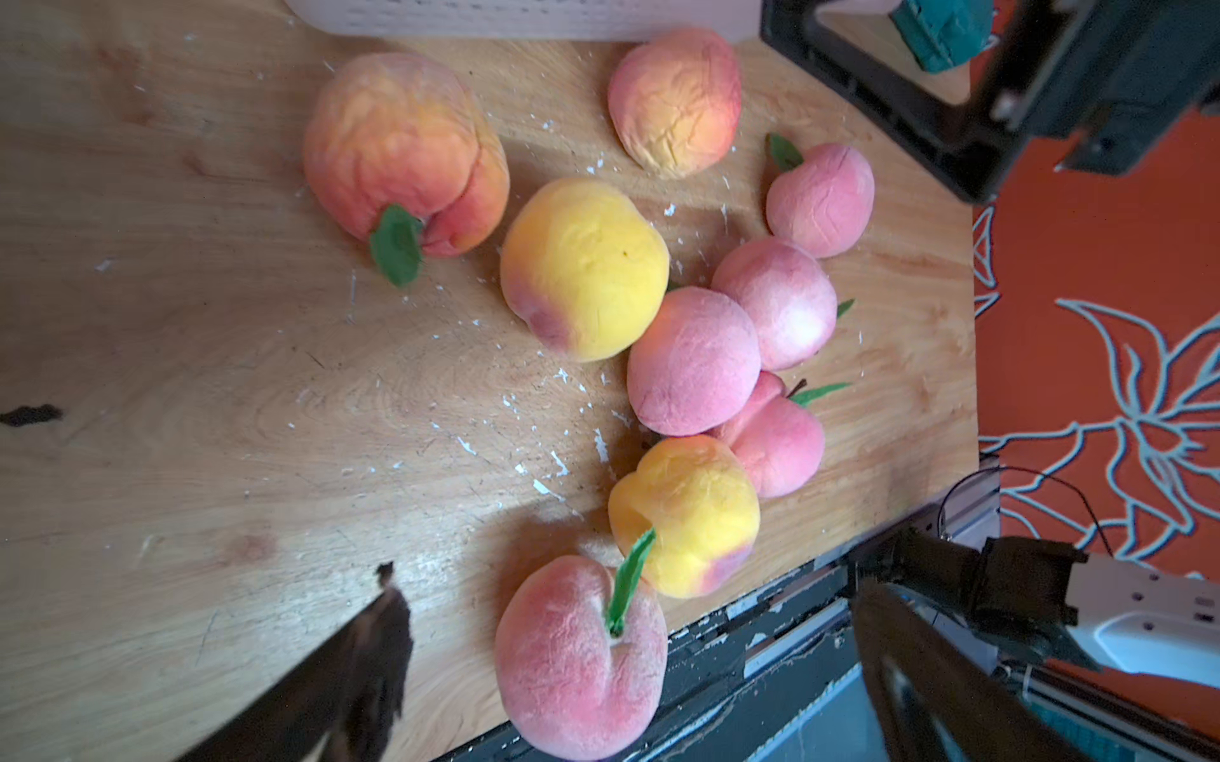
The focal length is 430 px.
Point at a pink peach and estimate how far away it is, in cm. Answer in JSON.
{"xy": [578, 681], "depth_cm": 17.2}
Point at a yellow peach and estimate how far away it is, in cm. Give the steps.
Pixel: (586, 255)
Edges: (523, 208), (644, 329)
Span in pixels = sqrt((644 - 523)**2 + (329 - 208)**2) = 171 px
Actual span ~ 7.3 cm
Distance from the camera = focal length * actual span / span in pixels = 430 * 7.3 / 171 = 18.4 cm
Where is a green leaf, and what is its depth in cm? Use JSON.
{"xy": [633, 567], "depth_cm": 20.1}
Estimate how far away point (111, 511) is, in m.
0.150
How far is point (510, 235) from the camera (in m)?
0.189
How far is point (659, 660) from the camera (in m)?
0.197
